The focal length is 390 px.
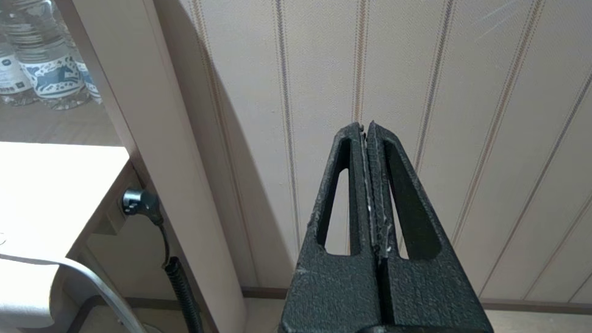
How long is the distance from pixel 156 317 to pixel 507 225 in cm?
95.3

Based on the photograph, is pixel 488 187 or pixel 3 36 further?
pixel 488 187

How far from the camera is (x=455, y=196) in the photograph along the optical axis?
0.725 meters

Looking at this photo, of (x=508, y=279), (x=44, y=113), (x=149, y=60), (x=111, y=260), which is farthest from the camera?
(x=111, y=260)

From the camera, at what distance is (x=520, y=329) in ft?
3.163

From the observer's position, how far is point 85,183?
503 millimetres

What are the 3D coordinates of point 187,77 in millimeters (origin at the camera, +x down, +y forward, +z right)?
(-147, 654, -177)

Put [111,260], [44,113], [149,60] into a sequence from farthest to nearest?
[111,260], [44,113], [149,60]

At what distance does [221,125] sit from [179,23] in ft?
0.629

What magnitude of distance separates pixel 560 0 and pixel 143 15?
0.540 meters

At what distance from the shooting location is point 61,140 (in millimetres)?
580

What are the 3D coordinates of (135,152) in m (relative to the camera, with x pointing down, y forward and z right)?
(-0.018, 0.508, -0.201)

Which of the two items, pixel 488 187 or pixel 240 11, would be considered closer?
pixel 240 11

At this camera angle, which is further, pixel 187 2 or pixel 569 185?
pixel 569 185

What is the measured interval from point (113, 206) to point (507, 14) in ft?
1.843

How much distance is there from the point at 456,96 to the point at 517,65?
0.096 m

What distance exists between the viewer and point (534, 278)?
2.796 feet

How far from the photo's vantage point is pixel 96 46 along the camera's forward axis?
415mm

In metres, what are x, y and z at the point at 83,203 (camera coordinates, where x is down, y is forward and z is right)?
(0.042, 0.477, -0.247)

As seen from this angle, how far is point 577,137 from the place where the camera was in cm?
58.6

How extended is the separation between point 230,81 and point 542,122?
1.655 feet

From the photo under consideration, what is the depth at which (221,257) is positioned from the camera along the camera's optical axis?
2.857 feet

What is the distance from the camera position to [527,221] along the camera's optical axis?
2.405 feet
